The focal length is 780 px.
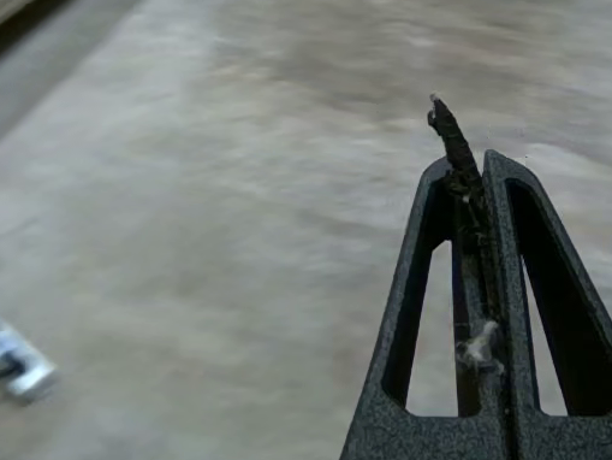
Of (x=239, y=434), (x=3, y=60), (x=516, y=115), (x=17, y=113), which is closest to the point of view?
(x=239, y=434)

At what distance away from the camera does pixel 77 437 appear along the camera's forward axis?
1.264 meters

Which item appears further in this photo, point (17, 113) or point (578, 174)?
point (17, 113)

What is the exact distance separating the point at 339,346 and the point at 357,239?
234 mm

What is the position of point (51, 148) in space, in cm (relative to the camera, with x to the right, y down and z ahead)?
(-52.0, -16.9, 170.3)

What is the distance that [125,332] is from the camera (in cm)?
138.0

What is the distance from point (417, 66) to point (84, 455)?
3.561ft

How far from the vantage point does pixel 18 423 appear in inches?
50.80

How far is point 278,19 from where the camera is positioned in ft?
6.427

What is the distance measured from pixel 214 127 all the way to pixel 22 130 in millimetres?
404

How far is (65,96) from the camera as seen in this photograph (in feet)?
5.932

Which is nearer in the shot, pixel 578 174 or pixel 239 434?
pixel 239 434

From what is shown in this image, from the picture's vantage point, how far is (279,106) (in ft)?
5.714

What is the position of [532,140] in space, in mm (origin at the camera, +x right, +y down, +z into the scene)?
(478, -189, 1606)

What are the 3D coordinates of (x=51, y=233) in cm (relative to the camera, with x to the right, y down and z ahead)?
(-47.0, 0.5, 154.4)

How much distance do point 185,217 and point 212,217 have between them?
5.0 centimetres

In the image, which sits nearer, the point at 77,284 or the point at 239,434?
the point at 239,434

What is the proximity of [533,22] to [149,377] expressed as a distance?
1248mm

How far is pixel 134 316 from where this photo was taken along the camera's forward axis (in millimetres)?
1401

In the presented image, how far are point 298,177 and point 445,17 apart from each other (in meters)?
0.645

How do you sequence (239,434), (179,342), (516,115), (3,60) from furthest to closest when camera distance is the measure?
(3,60) > (516,115) > (179,342) > (239,434)

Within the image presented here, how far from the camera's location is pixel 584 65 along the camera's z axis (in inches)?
69.31

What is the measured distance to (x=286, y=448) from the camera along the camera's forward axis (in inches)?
47.81
